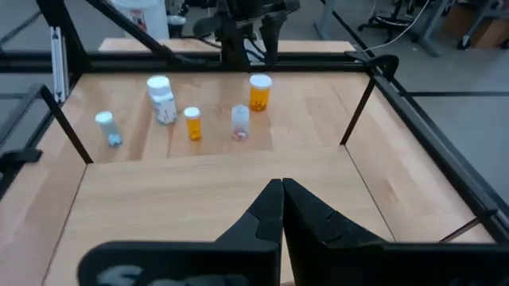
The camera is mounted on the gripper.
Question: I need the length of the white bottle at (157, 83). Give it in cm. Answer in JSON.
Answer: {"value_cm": 9.3}

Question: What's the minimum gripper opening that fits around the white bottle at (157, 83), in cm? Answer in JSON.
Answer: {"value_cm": 3.7}

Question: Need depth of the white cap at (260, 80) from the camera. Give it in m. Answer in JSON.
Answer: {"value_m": 0.519}

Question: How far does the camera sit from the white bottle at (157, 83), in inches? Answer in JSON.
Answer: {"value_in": 18.1}

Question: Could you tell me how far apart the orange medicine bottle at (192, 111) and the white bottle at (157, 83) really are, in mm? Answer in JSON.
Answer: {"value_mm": 86}

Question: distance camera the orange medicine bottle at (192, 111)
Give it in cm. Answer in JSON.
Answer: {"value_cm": 44.4}

